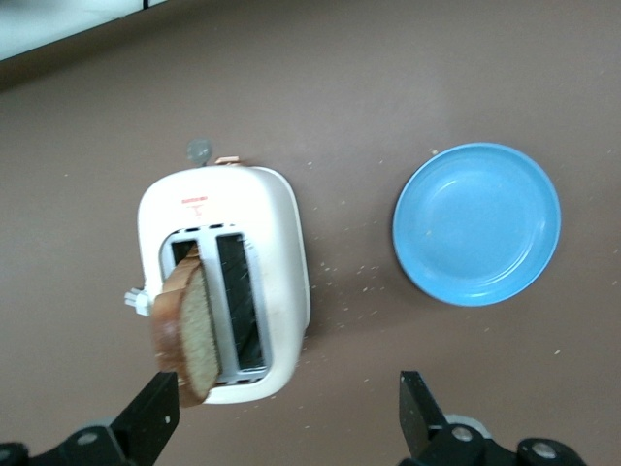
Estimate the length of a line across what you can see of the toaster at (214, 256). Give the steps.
True size ≈ 21.8 cm
Edges: (209, 166), (224, 402)
Apparent size = √((224 - 209)² + (402 - 166)²) = 236 px
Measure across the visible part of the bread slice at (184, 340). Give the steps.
True size ≈ 10.6 cm
Edges: (173, 271), (195, 404)
Apparent size = √((195 - 173)² + (404 - 271)²) = 135 px
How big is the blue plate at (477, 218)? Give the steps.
True size ≈ 19.9 cm
Edges: (393, 224), (560, 224)
Apparent size = 560 - 393 = 167 px
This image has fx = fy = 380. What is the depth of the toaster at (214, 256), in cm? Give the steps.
Distance from the camera = focal length × true size / apparent size = 380 × 21.8 / 236 = 35.1 cm
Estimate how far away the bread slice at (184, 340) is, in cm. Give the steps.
Distance from the camera = focal length × true size / apparent size = 380 × 10.6 / 135 = 29.8 cm
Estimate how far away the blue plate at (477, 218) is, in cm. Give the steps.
Distance from the camera = focal length × true size / apparent size = 380 × 19.9 / 167 = 45.3 cm
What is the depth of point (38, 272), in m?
0.510
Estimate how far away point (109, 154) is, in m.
0.483
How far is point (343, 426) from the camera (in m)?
0.522
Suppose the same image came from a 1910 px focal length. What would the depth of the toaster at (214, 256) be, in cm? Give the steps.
Distance from the camera = focal length × true size / apparent size = 1910 × 21.8 / 236 = 176.4 cm
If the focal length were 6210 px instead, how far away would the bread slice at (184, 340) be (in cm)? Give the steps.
Distance from the camera = focal length × true size / apparent size = 6210 × 10.6 / 135 = 487.6 cm
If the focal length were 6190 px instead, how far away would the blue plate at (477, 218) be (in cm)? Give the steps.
Distance from the camera = focal length × true size / apparent size = 6190 × 19.9 / 167 = 737.6 cm
